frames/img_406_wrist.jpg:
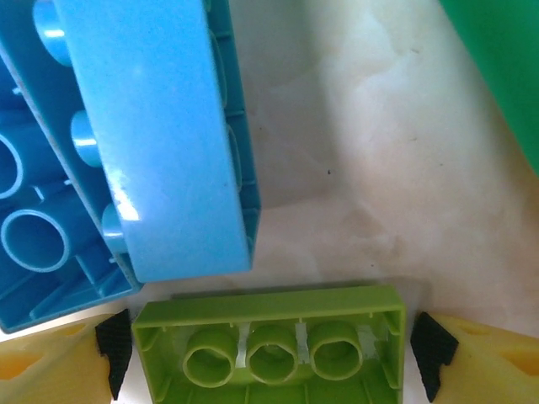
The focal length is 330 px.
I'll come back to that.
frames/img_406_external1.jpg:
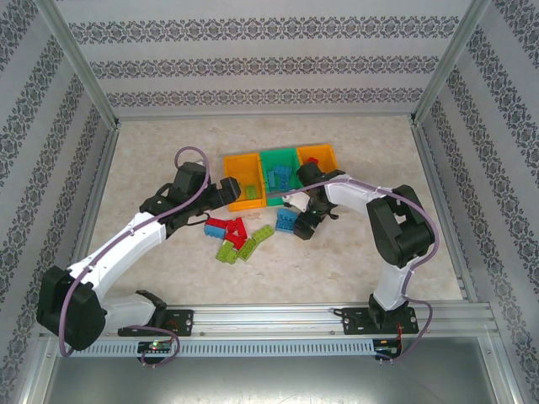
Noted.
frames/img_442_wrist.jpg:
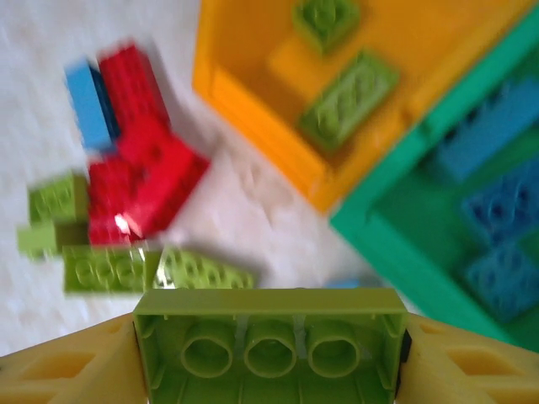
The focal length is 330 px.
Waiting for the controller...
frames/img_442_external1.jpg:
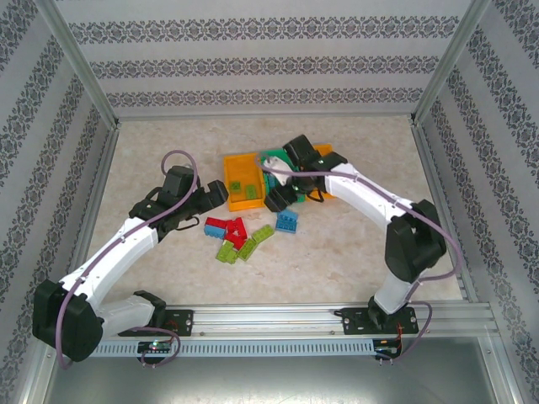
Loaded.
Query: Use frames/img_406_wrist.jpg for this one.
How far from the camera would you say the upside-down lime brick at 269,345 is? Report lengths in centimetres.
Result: 8.8
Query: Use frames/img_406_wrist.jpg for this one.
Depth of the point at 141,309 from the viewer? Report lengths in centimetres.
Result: 9.3
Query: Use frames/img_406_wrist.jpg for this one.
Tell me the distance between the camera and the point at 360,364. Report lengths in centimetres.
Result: 8.2
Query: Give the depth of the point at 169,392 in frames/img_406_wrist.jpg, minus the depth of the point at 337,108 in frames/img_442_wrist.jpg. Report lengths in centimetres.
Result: -12.3
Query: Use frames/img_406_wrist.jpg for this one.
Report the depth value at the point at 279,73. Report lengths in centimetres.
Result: 7.3
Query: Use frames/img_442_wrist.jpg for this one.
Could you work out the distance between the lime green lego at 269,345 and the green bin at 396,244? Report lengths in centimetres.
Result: 10.9
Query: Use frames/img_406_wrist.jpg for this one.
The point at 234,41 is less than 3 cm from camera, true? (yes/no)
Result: no
